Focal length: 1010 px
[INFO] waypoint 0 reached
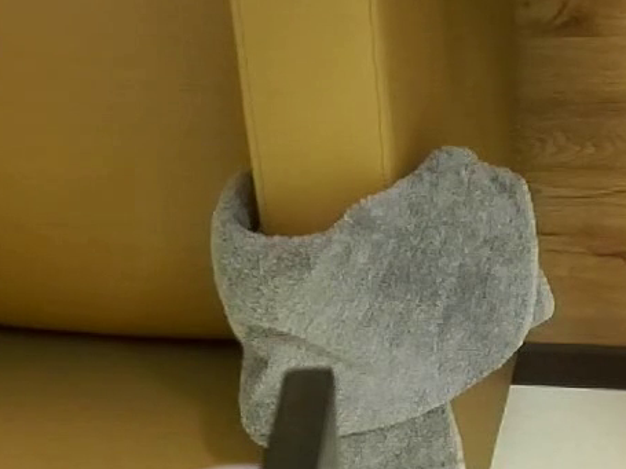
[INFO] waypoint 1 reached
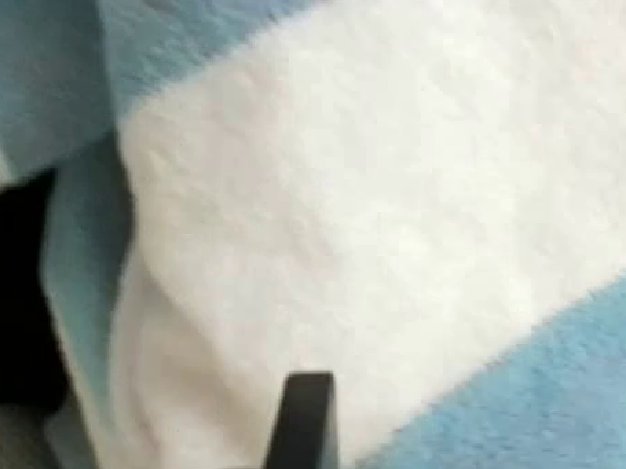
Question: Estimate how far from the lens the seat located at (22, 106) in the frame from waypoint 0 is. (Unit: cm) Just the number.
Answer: 109.8

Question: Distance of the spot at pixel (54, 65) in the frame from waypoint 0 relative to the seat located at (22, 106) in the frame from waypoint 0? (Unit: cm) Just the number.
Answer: 6.5

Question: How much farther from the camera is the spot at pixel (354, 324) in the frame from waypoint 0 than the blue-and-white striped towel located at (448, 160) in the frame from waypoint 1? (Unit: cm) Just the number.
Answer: 49.6

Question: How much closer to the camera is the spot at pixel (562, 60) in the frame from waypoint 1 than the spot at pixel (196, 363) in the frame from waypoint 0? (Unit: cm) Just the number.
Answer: 92.9

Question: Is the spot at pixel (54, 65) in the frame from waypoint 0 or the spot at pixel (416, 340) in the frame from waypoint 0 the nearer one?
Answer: spot at pixel (416, 340) in the frame from waypoint 0

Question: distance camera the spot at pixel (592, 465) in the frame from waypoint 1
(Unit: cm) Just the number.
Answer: 25.7

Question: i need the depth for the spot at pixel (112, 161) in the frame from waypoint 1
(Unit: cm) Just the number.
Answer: 33.7

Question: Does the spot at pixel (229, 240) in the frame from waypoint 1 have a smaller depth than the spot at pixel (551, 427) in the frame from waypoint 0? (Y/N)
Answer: Y

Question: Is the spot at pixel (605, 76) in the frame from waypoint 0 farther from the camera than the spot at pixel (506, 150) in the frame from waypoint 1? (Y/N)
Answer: Y

